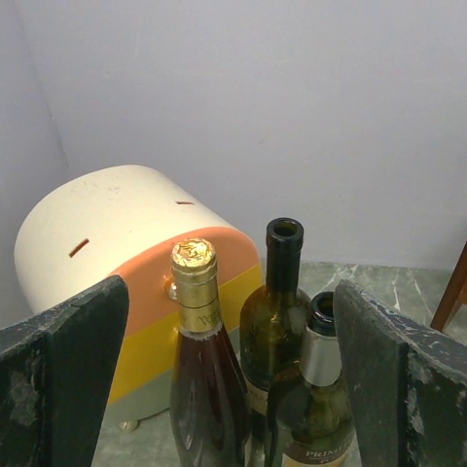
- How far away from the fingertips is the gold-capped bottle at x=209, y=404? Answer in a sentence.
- It measures 21.8 cm.
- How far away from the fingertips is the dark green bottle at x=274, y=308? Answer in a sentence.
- It measures 21.5 cm.
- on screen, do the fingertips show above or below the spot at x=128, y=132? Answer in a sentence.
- In the camera image, the fingertips are below the spot at x=128, y=132.
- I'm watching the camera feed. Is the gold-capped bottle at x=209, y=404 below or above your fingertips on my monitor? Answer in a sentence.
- In the picture, the gold-capped bottle at x=209, y=404 is below the fingertips.
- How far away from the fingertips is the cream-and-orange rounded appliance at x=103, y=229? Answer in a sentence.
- It measures 28.1 cm.
